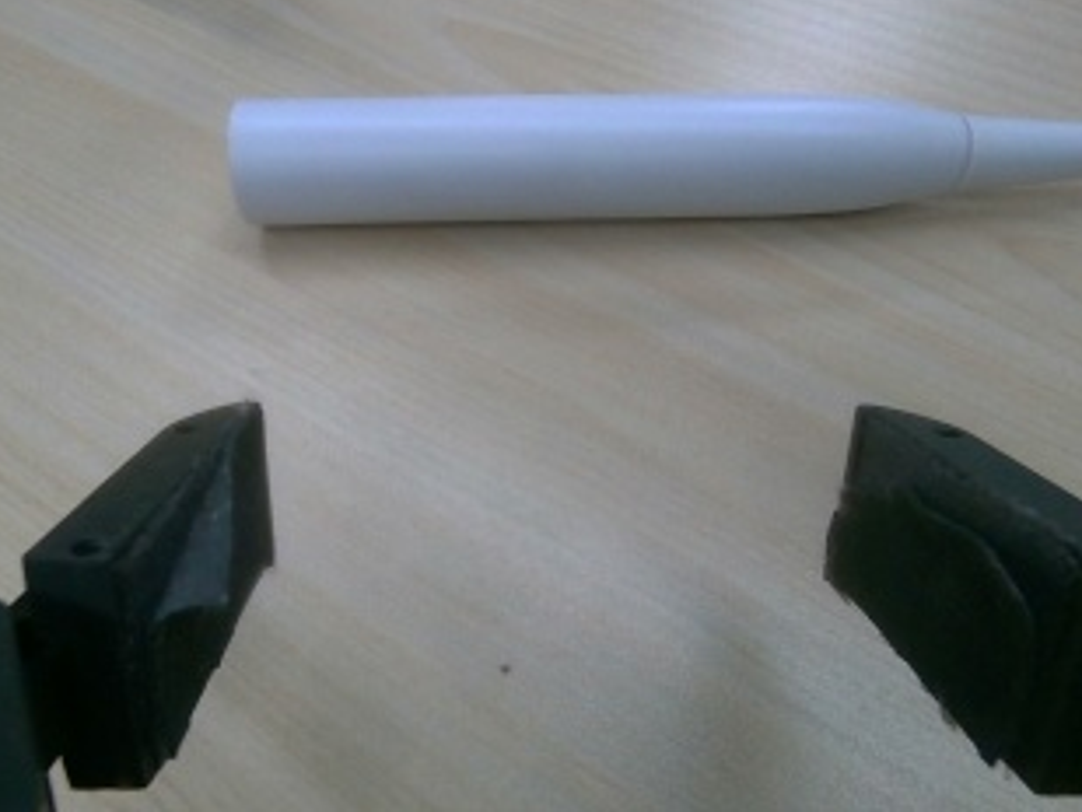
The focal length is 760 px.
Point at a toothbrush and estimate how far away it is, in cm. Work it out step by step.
Position in the image: (548, 155)
Opposite edges: (725, 99), (727, 215)
Size in pixels = √((727 - 725)² + (215 - 99)²) = 116 px
Physical size ≈ 2.3 cm
Depth = focal length · physical size / size in pixels = 760 · 2.3 / 116 = 15.1 cm
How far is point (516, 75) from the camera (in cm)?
19.4
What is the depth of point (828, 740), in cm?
11.4
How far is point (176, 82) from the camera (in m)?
0.196
